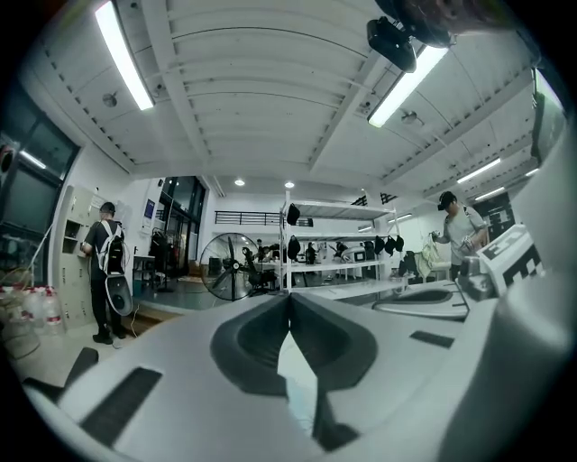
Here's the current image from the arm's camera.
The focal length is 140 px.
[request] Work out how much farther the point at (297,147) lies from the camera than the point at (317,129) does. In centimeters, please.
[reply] About 37 centimeters.
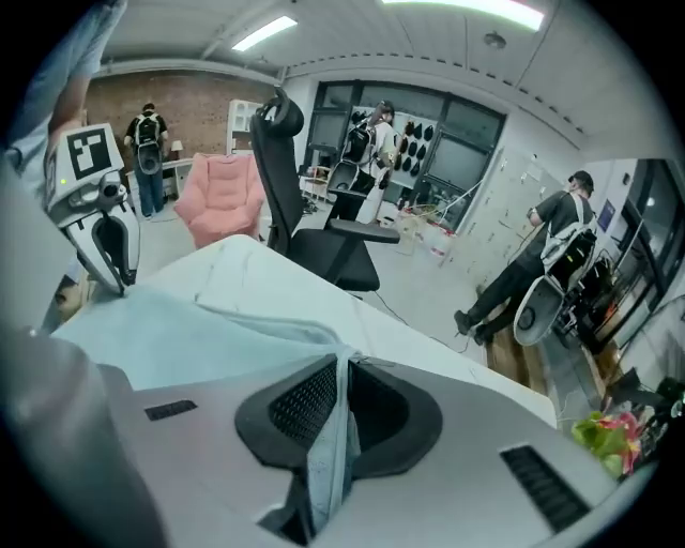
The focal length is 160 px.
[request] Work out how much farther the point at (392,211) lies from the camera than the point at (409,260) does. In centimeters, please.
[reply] About 45 centimeters.
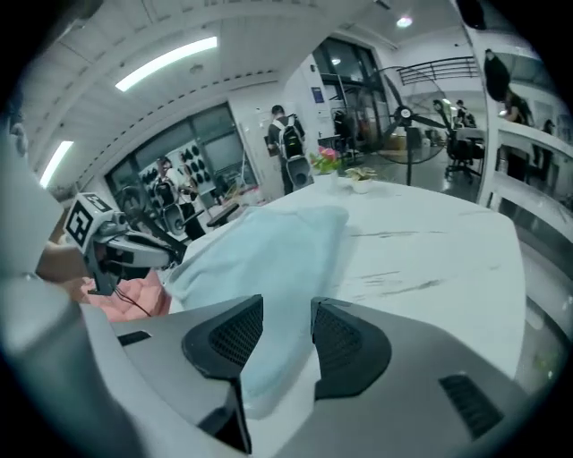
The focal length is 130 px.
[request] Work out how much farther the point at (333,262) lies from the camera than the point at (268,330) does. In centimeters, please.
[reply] About 6 centimeters.
